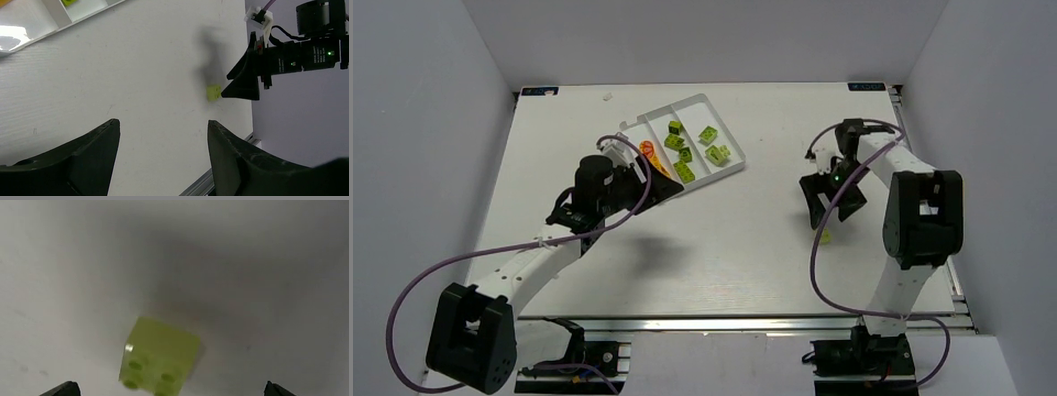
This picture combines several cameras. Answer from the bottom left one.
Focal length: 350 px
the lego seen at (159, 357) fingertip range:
0.02 metres
